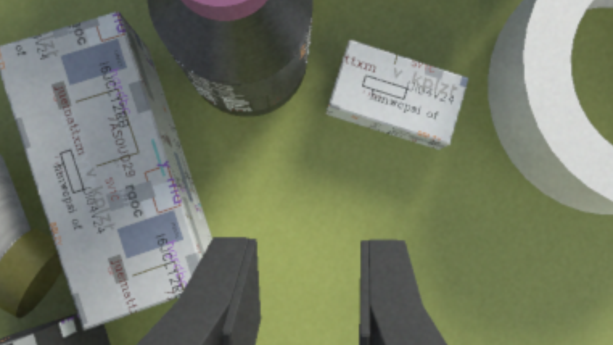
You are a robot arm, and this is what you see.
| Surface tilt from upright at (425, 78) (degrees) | 90° |
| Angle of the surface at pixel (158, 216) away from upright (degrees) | 90° |
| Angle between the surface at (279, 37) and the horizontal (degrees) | 62° |
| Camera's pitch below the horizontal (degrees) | 86° |
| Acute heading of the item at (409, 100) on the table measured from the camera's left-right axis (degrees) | 17° |
